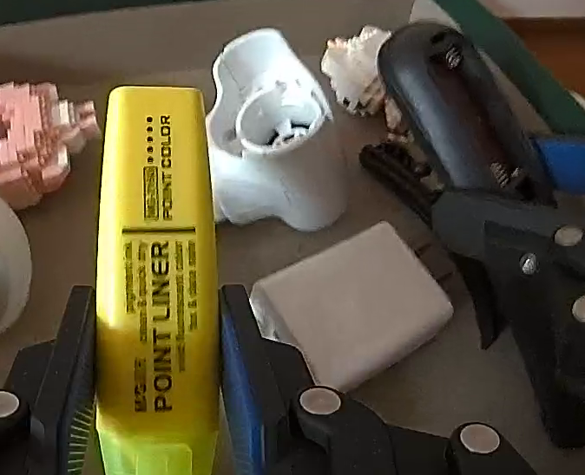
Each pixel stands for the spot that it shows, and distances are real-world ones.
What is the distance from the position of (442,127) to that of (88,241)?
0.391 ft

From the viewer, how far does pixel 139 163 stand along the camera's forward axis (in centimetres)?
10.9

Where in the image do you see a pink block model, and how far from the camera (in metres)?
(18, 140), 0.157 metres

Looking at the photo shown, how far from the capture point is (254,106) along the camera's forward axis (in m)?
0.160

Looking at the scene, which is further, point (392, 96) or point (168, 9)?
point (168, 9)

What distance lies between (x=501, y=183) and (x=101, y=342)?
0.116m

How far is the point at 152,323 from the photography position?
10.2cm

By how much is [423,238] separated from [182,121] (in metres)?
0.115

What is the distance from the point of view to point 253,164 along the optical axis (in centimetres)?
15.3

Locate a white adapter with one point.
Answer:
(348, 306)

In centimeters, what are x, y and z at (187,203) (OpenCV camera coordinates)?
(-2.2, -0.7, 11.0)

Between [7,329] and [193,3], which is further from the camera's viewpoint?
[193,3]

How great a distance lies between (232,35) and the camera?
8.85 inches

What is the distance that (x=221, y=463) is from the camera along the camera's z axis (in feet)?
0.454

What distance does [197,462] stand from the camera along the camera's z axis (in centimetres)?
10.2

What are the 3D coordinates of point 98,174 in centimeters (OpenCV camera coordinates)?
(-7.1, -2.3, 18.7)

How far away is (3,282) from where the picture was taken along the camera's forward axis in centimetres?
13.0

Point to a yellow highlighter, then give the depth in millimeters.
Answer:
(157, 254), 105 millimeters

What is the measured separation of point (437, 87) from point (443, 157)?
2.0 centimetres

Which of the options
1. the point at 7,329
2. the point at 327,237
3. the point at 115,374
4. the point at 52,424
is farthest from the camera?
the point at 327,237

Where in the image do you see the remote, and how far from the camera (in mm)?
[452, 114], 150 mm

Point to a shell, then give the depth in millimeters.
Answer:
(352, 62), 217 millimeters

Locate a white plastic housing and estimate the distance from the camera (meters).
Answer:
(274, 140), 0.160 meters
